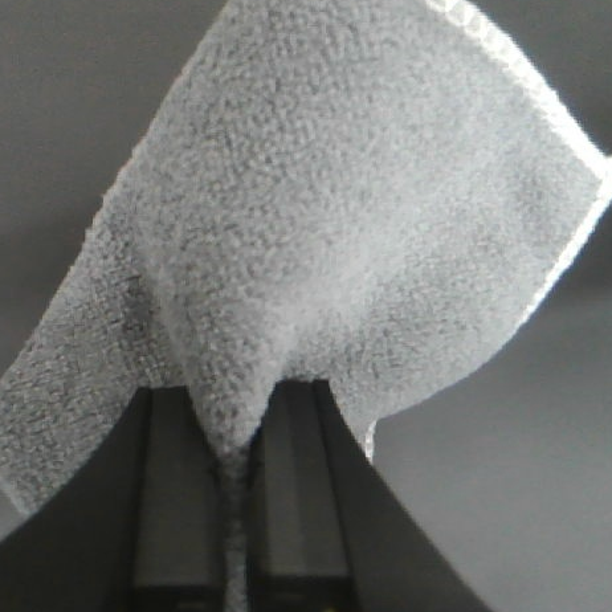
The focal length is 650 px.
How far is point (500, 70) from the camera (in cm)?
12.4
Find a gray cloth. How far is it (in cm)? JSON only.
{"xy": [357, 191], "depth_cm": 11.9}
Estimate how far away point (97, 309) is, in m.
0.135
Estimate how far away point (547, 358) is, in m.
0.266
